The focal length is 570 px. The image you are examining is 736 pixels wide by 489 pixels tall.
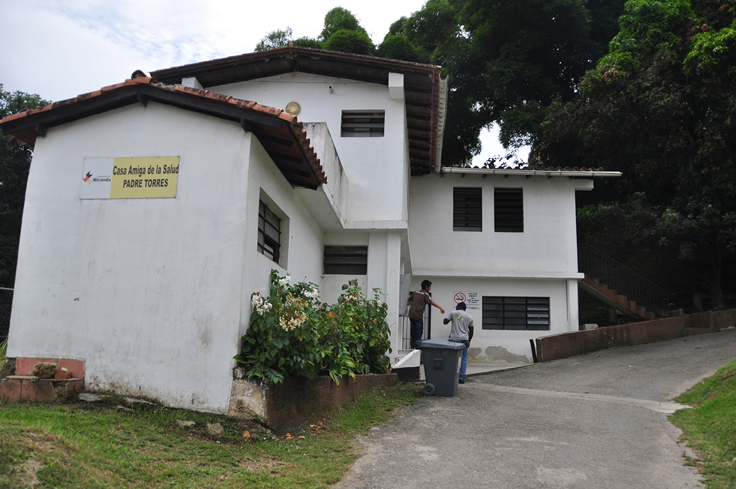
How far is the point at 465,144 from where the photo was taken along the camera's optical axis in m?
28.6

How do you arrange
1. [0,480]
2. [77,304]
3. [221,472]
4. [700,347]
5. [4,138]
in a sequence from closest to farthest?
[0,480] → [221,472] → [77,304] → [700,347] → [4,138]

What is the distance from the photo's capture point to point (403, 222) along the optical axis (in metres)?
11.3

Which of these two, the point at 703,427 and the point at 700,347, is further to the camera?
the point at 700,347

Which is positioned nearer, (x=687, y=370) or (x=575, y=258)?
(x=687, y=370)

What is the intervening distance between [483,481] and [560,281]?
11593mm

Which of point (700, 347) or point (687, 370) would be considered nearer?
point (687, 370)

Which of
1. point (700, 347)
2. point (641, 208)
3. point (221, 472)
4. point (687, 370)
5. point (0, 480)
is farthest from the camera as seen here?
point (641, 208)

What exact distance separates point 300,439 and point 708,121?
16333mm

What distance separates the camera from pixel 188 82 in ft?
39.8

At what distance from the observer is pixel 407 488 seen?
16.2ft

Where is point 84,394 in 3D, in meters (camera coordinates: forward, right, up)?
(6.00, -2.96, -1.57)

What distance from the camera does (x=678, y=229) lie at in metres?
16.6

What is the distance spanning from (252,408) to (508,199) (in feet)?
40.1

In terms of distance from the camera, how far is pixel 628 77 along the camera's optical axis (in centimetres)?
1806

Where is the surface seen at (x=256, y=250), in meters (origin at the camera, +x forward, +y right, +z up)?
(6.73, -1.31, -0.07)

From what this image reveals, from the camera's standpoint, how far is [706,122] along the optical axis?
56.4 feet

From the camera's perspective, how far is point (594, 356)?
1411 cm

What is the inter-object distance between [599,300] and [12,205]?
21.3 metres

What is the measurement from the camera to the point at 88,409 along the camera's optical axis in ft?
18.9

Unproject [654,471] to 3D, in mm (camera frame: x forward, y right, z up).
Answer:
(5535, 2761, -2185)

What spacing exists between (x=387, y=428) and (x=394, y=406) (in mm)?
1271

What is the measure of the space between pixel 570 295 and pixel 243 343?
1174cm
